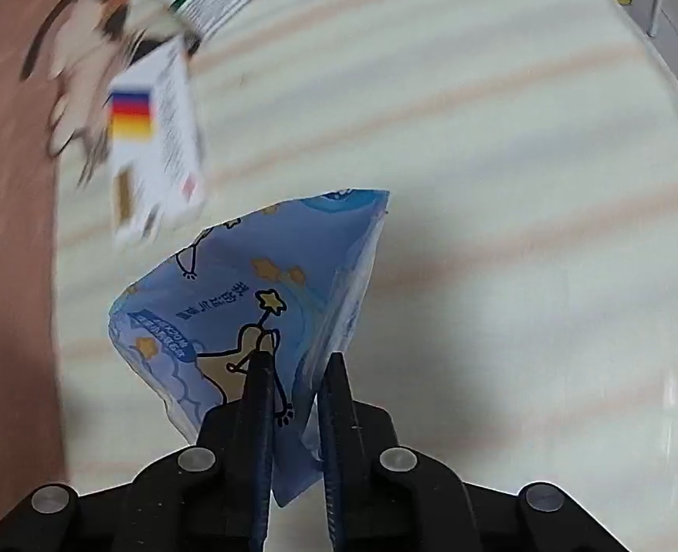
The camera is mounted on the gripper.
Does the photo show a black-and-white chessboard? No
